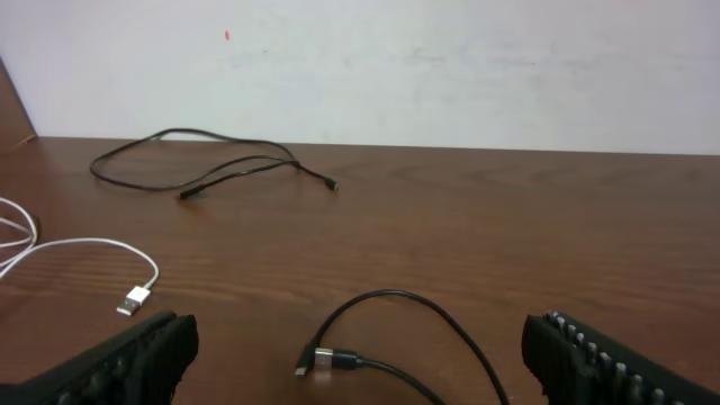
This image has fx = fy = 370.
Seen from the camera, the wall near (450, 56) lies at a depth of 0.542 metres.
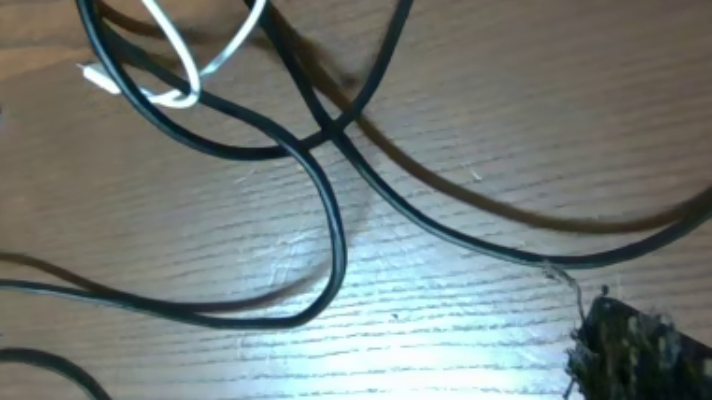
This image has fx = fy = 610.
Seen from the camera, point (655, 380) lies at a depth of 0.083 metres.
